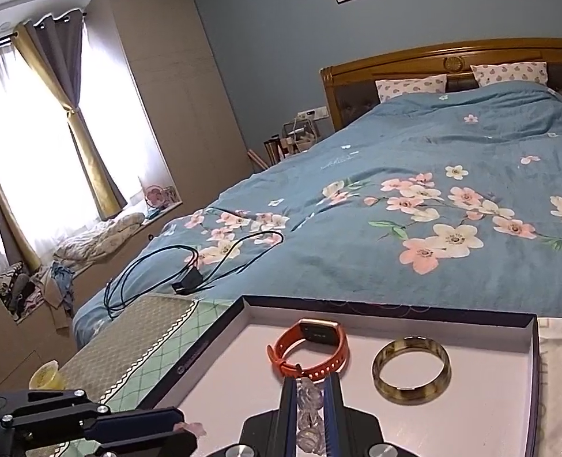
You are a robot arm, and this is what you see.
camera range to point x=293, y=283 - 56.2 cm
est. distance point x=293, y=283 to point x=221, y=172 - 242.3 cm
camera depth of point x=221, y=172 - 286.5 cm
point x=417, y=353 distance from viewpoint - 26.0 cm
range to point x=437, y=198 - 68.2 cm
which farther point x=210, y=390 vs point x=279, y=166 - Point x=279, y=166
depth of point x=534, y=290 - 36.3 cm
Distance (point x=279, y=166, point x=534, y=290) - 124.5 cm
